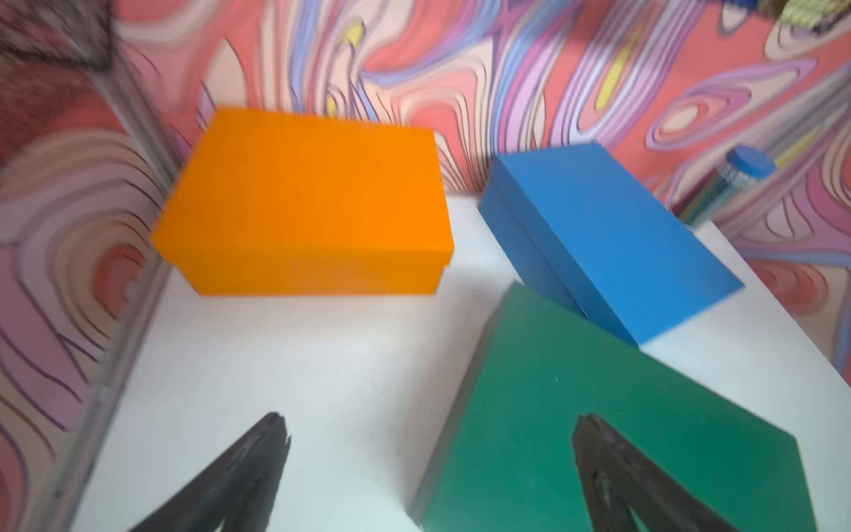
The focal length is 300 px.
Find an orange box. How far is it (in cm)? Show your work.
Location: (306, 207)
Edge pixels: (169, 201), (445, 201)
Apparent size = 445 - 169 = 276 px
True size ~ 33.1 cm
Distance from the camera = focal length * true size / apparent size = 300 * 33.1 / 276 = 36.0 cm
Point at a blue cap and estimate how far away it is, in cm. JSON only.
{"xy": [746, 158], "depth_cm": 47.3}
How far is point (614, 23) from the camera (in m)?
0.448
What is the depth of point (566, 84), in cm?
50.7
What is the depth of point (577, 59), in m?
0.480
